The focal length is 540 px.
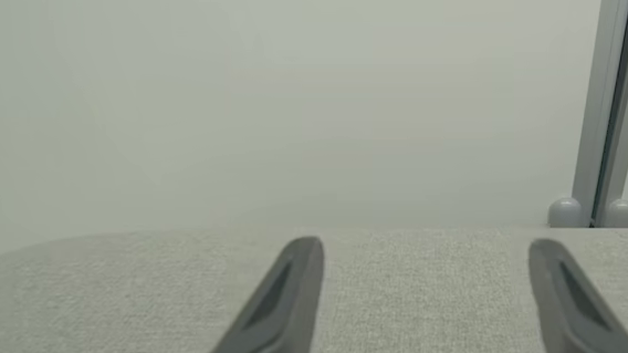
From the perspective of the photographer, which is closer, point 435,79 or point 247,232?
point 247,232

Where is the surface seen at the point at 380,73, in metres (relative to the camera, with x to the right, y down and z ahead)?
(0.076, -0.115, 0.616)

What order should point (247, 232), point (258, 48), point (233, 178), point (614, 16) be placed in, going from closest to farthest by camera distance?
point (247, 232) < point (614, 16) < point (258, 48) < point (233, 178)

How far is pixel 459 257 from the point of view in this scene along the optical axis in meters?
0.33

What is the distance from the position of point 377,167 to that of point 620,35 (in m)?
0.31

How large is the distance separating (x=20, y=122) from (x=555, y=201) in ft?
2.17

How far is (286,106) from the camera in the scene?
26.03 inches

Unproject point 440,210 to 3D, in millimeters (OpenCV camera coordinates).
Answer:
(159, 43, 671)

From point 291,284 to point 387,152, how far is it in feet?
1.87

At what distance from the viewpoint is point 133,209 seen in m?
0.77

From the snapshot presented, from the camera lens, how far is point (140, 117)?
0.71 meters

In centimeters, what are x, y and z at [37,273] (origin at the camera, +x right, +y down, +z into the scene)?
(-17.2, 6.3, 38.6)

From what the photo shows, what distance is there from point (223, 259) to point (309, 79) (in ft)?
1.06

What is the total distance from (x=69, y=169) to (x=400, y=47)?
45.0cm

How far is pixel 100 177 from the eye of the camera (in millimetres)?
761

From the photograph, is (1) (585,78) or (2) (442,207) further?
(2) (442,207)

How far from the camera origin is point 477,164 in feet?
2.08

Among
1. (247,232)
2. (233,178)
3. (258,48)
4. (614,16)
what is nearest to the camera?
(247,232)

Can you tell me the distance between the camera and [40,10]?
2.232 feet

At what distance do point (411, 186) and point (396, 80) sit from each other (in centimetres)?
13.3

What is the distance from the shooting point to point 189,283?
0.34 meters

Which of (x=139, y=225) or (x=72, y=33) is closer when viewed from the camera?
(x=72, y=33)

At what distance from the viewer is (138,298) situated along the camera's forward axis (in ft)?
1.09
